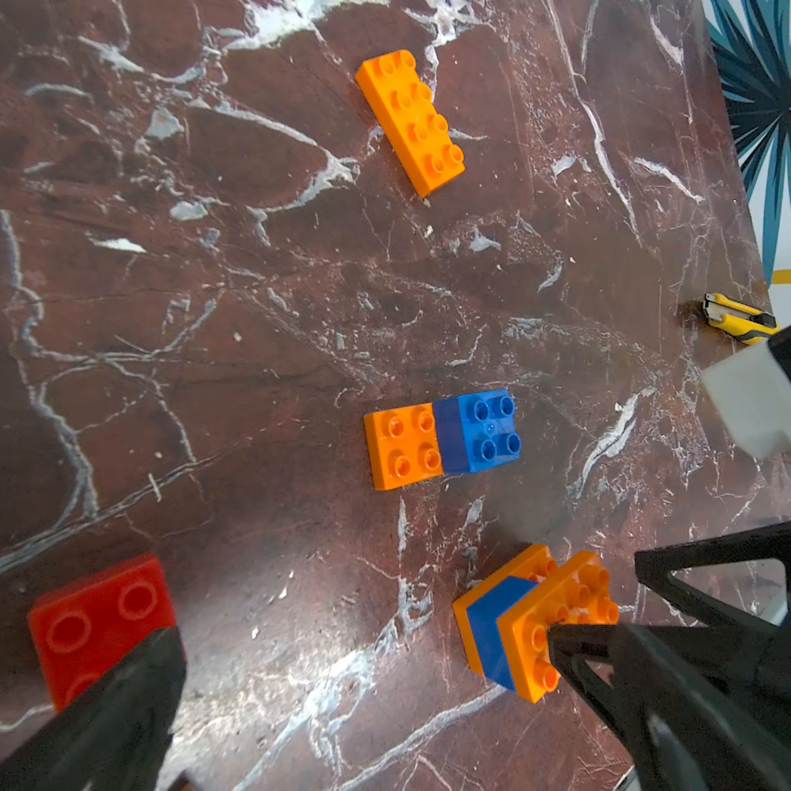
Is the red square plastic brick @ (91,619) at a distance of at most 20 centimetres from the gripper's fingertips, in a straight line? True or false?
true
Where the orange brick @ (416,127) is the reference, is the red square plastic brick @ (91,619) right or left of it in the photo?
left
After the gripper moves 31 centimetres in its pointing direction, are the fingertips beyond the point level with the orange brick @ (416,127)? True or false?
true
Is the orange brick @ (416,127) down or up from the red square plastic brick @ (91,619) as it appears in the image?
up
